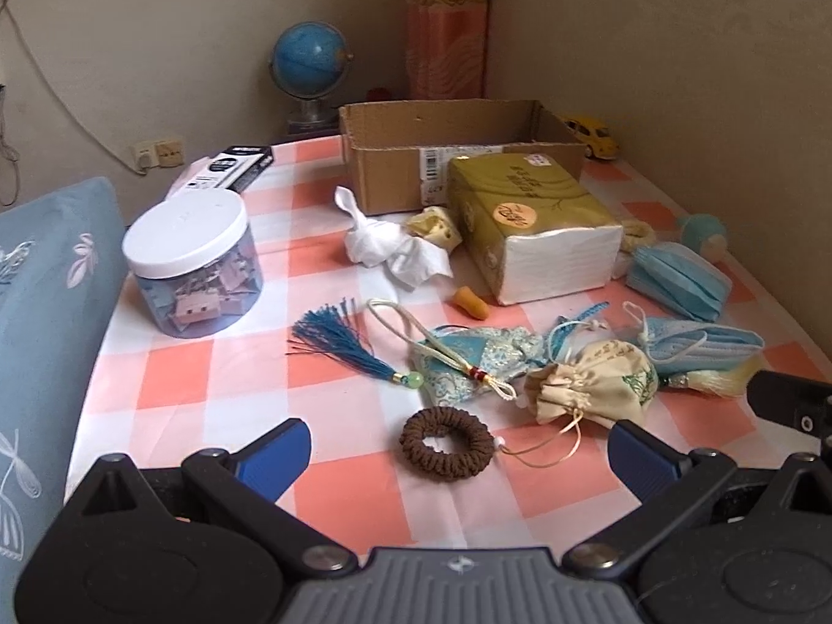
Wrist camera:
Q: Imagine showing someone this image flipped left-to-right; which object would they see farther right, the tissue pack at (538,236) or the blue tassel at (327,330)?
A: the blue tassel
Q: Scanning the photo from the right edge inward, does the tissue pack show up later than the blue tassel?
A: no
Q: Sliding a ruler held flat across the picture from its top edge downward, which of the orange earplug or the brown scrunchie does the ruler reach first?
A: the orange earplug
